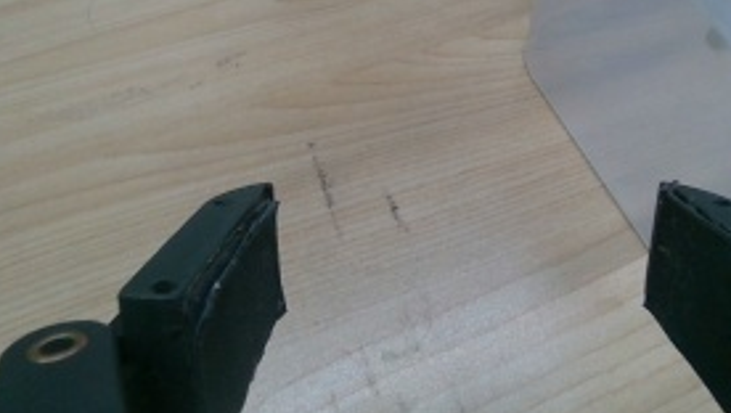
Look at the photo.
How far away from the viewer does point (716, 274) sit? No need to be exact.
Somewhere near 8cm.
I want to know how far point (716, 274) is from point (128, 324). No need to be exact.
Estimated: 8cm.
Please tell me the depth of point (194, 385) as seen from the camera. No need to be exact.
Point (194, 385) sits about 7cm away.
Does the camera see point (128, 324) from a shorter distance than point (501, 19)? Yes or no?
Yes.
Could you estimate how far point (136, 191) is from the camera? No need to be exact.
22cm or so.
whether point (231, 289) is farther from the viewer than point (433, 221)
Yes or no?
No.
